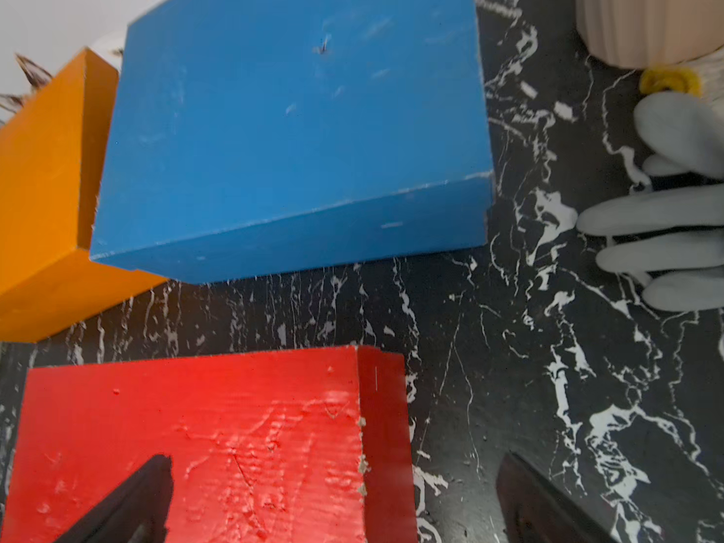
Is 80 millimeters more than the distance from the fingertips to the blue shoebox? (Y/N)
N
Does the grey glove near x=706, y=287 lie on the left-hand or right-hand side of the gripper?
right
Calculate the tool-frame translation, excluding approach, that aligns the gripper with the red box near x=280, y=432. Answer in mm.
left by 33, down by 67
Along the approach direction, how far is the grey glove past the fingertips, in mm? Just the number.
114
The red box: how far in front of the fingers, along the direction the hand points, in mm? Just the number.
69
